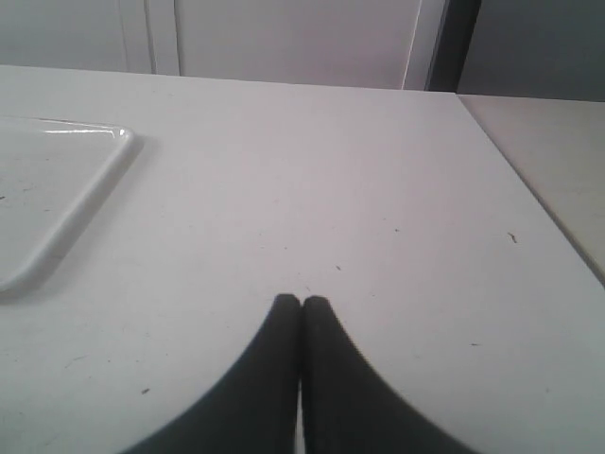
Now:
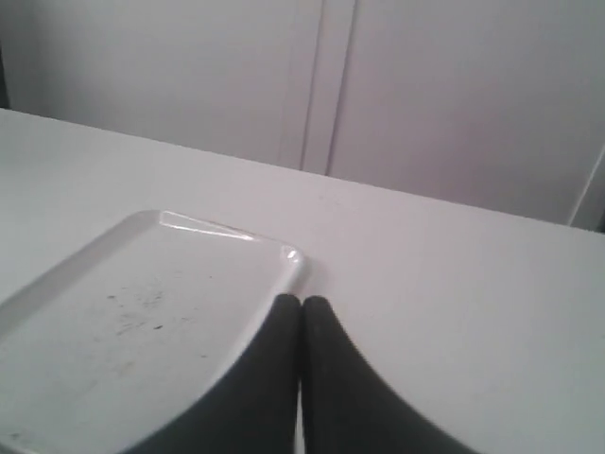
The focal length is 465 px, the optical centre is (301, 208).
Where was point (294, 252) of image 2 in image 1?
[123, 130]
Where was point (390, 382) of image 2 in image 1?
[206, 205]
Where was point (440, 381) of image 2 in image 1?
[246, 198]
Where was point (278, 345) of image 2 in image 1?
on the gripper
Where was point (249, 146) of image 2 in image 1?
[93, 62]
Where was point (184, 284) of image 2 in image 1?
[20, 169]
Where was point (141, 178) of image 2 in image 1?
out of view
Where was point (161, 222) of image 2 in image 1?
out of view
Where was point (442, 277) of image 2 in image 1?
[258, 132]
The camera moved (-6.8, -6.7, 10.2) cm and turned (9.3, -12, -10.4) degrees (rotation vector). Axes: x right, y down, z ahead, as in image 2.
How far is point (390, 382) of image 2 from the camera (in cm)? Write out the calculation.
In image 1: (206, 205)
Lens distortion: small
Corrected for the turn = (206, 205) rotated by (-9.3, 12, 10.4) degrees = (299, 272)
Parallax in y = 272 - 382 = -110 px
Pixels from centre = 272 - 208 = 64 px
Depth = (focal length × move down - pixels from centre × move ahead) / parallax = (465 × (-6.7) - 64 × 10.2) / (-110) = (-3115.5 - 652.8) / (-110) = -3768.3 / (-110) = 34.3 cm
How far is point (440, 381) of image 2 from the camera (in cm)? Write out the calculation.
In image 1: (246, 198)
Lens distortion: small
Corrected for the turn = (246, 198) rotated by (-9.3, 12, 10.4) degrees = (339, 273)
Parallax in y = 273 - 381 = -108 px
Pixels from centre = 273 - 208 = 65 px
Depth = (focal length × move down - pixels from centre × move ahead) / parallax = (465 × (-6.7) - 65 × 10.2) / (-108) = (-3115.5 - 663) / (-108) = -3778.5 / (-108) = 35.0 cm
